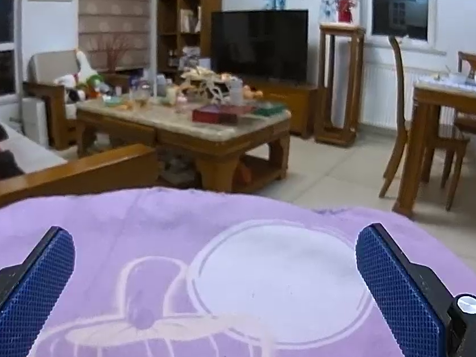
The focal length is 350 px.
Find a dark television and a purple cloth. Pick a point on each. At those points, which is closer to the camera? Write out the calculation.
Dark television: at (264, 44), depth: about 347.4 cm
Purple cloth: at (210, 331), depth: about 20.9 cm
Compare the depths: 20.9 < 347.4
Answer: purple cloth
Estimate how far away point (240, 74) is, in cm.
372.2
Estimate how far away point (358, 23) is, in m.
3.138
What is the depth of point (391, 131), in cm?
310.7
